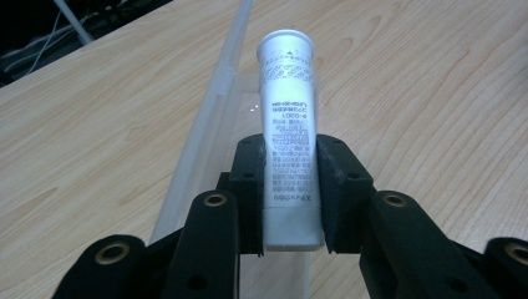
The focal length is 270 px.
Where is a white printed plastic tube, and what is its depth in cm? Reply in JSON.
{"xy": [284, 52], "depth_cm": 11.9}
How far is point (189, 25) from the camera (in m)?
0.328
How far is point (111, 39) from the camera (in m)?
0.335
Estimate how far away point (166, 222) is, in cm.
7.6
